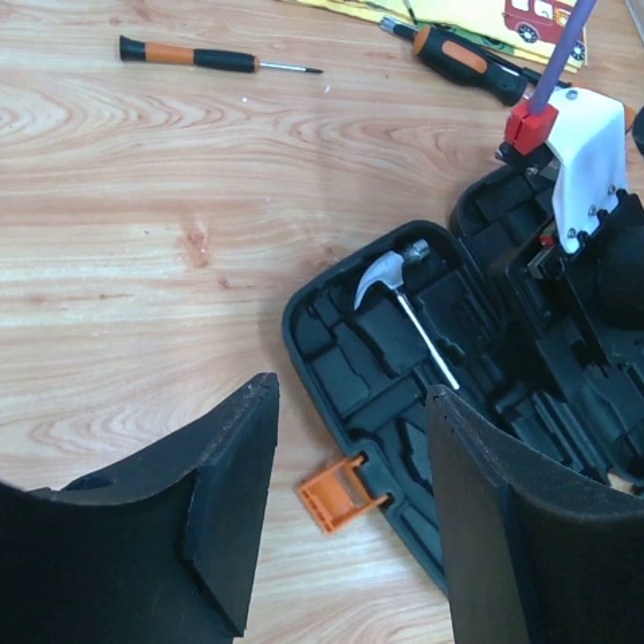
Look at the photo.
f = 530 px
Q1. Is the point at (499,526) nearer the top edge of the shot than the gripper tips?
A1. No

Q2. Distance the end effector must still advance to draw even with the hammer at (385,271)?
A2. 17.6cm

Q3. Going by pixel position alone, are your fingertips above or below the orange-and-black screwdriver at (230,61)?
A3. Below

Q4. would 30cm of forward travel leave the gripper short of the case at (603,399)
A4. No

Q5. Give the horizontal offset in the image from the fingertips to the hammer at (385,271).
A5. Right 1.9cm

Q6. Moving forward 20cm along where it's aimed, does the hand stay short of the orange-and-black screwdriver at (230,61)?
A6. Yes

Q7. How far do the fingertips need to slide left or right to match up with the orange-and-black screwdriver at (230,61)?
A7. Left 9.4cm

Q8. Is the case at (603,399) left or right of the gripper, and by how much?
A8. Right 18.5cm

